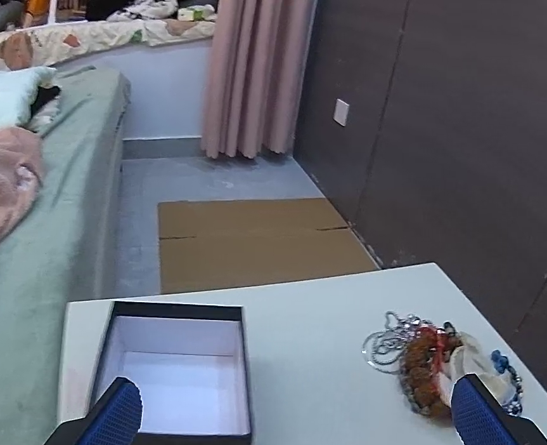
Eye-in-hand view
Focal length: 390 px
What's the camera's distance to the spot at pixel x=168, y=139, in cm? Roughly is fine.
About 180 centimetres
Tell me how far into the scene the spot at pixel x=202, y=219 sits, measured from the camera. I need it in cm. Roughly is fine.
About 138 centimetres
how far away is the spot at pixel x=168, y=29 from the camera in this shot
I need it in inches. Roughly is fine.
About 60 inches
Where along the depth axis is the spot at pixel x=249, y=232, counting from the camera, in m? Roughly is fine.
About 1.35 metres
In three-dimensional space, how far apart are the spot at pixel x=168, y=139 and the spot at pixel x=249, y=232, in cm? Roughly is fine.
About 75 centimetres
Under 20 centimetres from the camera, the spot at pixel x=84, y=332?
Nope
